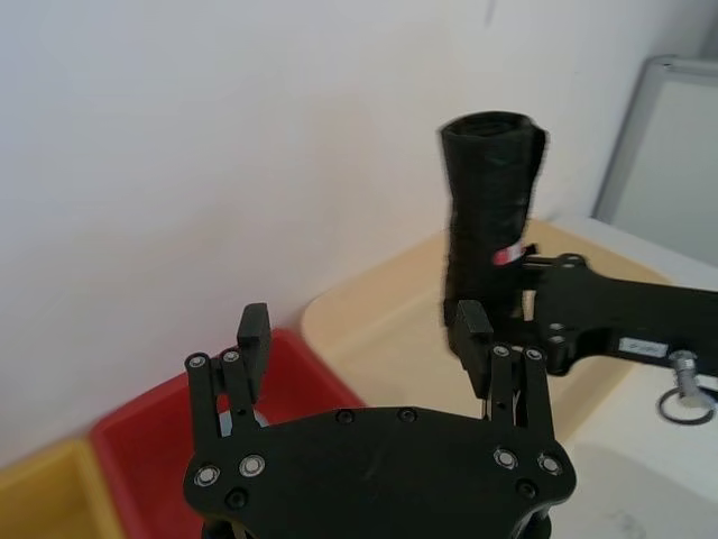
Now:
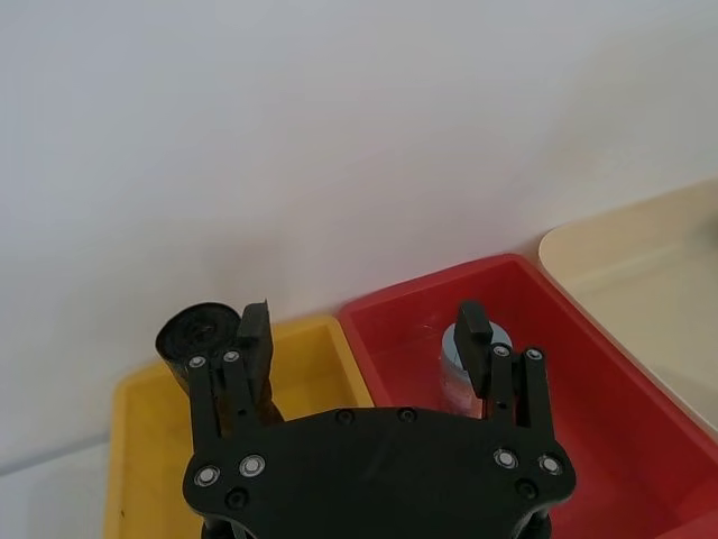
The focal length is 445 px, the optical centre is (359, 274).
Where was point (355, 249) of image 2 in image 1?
[96, 364]
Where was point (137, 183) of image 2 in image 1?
out of view
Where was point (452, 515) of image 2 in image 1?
on the gripper
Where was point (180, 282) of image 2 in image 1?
out of view
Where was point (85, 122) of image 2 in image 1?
out of view
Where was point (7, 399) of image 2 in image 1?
out of view
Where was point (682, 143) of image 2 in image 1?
[409, 207]
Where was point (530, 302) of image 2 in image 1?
[301, 375]
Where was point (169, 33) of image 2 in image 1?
out of view
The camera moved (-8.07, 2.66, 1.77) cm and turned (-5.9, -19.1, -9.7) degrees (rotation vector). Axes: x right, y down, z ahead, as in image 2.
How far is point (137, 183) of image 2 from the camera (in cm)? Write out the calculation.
Match in image 1: out of view, so can't triangulate
Estimated depth ≈ 27.6 cm
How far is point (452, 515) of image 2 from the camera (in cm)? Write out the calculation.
Match in image 1: it moves with the camera, so can't triangulate
Estimated depth ≈ 8.8 cm
